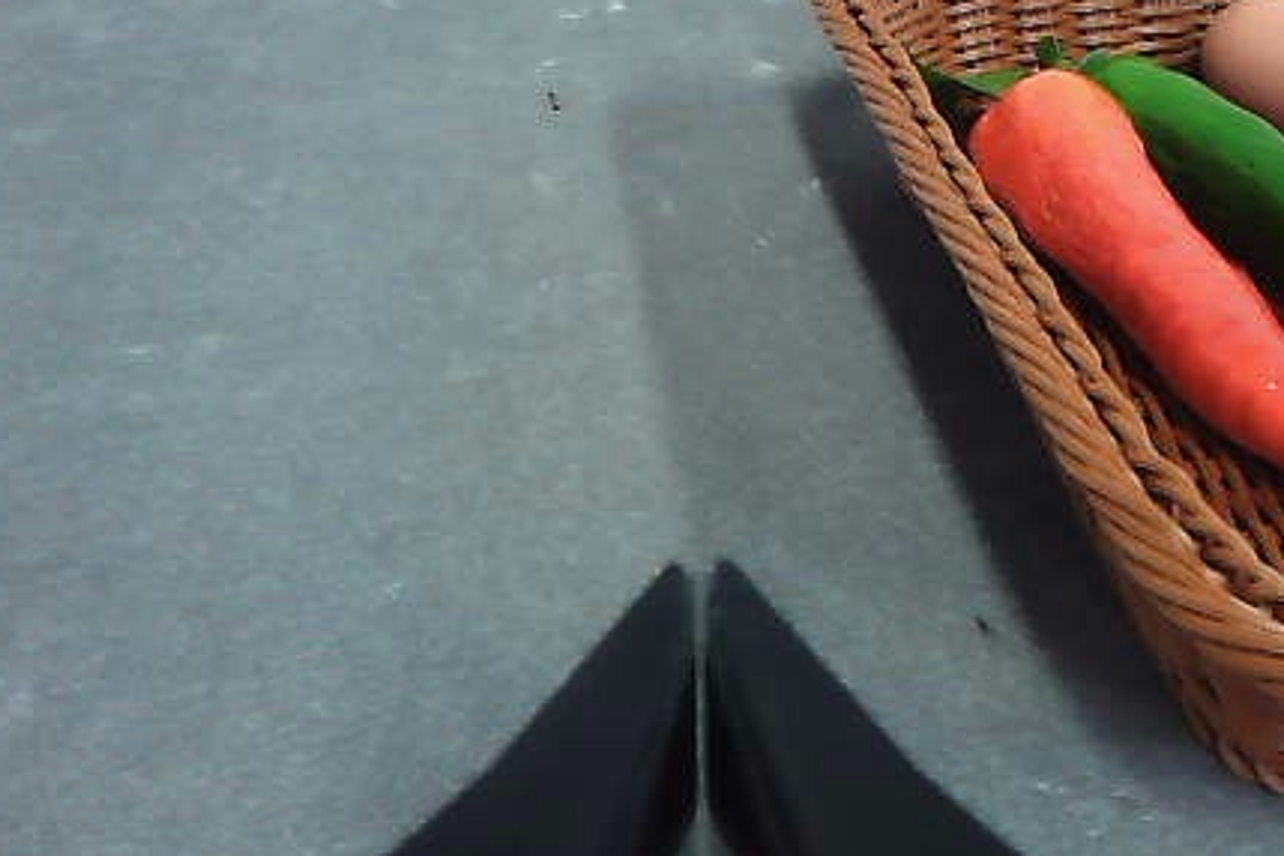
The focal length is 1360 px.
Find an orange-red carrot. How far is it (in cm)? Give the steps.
Pixel: (1061, 160)
Endpoints: (1130, 332), (1227, 257)
Span in pixels = √((1227 - 1130)² + (332 - 257)²) = 123 px
Actual span ≈ 2.8 cm
Distance from the camera = focal length · actual span / span in pixels = 1360 · 2.8 / 123 = 31.0 cm
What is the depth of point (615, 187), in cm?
42.9
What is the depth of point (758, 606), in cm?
10.8
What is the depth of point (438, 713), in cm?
26.2
